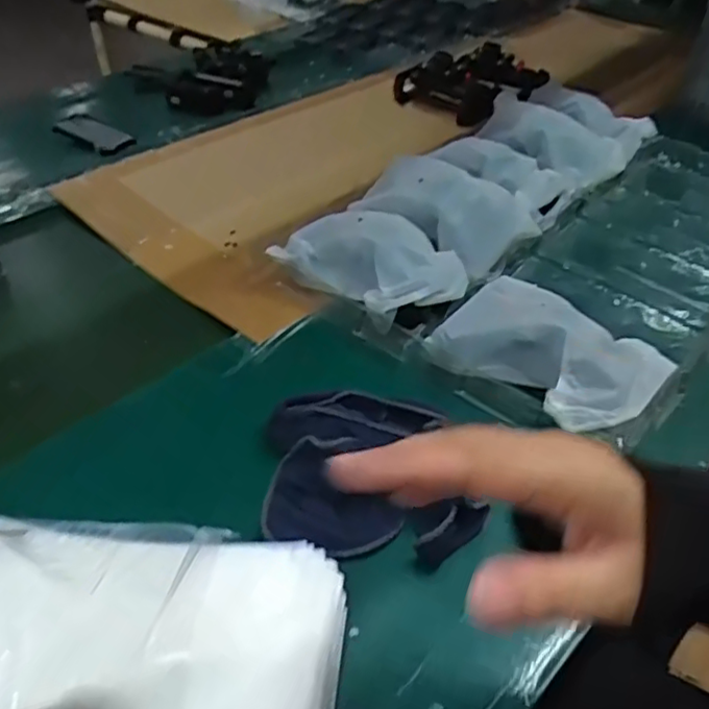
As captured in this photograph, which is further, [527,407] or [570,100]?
[570,100]

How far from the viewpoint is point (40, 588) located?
0.331 metres

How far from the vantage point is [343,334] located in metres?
0.556

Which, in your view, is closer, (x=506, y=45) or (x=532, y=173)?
(x=532, y=173)

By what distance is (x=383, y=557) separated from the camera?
41.2cm

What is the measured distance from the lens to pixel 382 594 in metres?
0.400

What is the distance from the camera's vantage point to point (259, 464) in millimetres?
493

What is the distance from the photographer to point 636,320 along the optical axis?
0.599 metres

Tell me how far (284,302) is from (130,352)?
137 millimetres

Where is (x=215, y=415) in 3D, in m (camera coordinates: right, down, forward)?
(-0.102, 0.045, 0.495)

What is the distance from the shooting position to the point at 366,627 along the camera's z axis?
1.274ft

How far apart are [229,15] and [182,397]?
3.473 feet

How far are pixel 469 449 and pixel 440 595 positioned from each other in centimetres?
18.4

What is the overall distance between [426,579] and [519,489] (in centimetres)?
18.4

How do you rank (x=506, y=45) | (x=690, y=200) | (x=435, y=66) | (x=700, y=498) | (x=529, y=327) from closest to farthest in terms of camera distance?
(x=700, y=498) < (x=529, y=327) < (x=690, y=200) < (x=435, y=66) < (x=506, y=45)

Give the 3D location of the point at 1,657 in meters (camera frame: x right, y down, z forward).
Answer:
(-0.161, 0.139, 0.310)

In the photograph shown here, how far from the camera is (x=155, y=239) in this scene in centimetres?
68.4

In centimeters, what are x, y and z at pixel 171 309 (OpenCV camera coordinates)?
(-16.4, -4.1, 60.6)

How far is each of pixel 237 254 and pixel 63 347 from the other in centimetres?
18.1

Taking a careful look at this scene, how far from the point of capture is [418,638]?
0.384m

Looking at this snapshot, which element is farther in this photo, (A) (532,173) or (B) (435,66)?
(B) (435,66)

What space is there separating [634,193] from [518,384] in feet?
1.210

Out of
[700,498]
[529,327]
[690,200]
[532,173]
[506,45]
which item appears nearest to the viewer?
[700,498]
